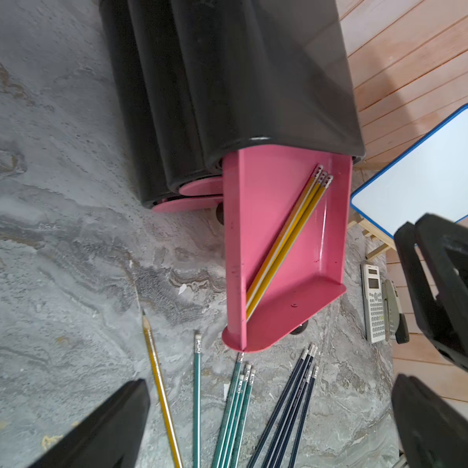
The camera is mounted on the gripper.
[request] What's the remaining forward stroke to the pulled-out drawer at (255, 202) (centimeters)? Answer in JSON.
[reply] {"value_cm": 16.1}
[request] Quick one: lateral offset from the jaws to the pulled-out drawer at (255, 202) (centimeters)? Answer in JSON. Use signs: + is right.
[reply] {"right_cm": -1.3}
